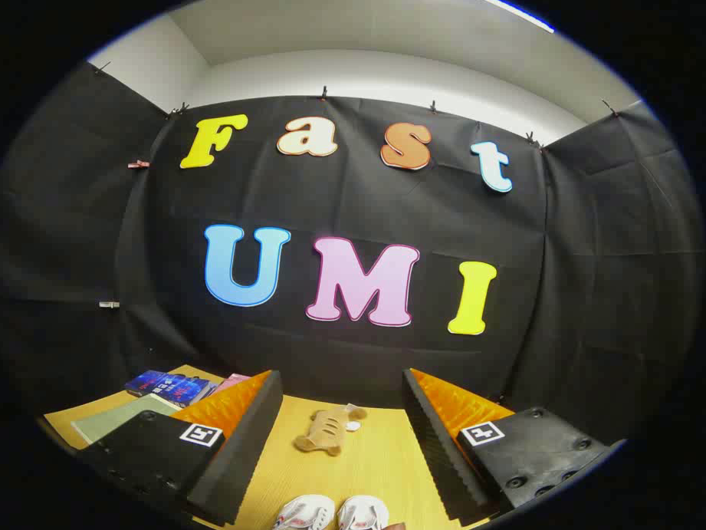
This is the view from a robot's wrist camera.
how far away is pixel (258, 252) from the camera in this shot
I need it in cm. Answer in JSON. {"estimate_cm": 84.0}
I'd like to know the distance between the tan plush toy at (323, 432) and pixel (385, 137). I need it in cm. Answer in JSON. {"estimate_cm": 112.8}
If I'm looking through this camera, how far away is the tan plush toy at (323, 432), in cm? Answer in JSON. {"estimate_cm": 48.3}
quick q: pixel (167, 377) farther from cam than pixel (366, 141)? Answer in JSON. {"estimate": false}
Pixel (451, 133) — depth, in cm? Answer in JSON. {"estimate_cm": 87.9}
